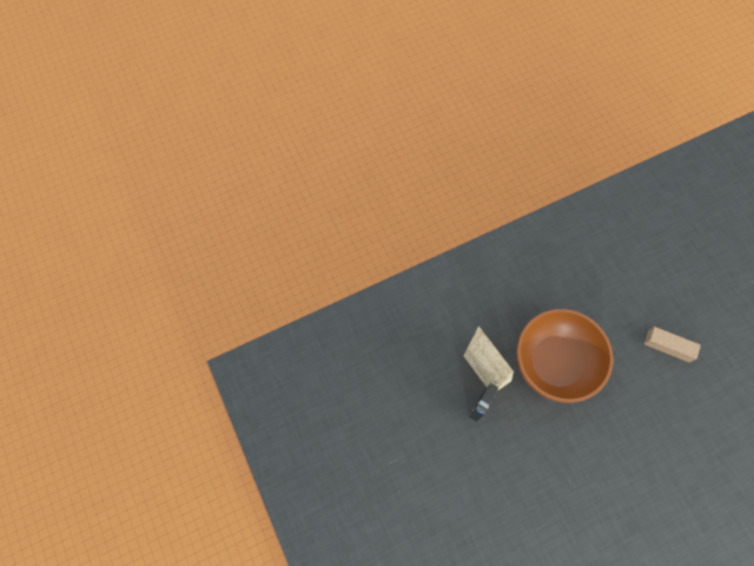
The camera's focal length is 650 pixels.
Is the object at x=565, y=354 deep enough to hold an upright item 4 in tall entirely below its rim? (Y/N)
N
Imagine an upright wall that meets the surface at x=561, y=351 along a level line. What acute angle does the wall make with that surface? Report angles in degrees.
90°
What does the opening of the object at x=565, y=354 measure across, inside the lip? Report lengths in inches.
6 in
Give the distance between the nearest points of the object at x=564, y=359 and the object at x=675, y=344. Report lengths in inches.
3 in
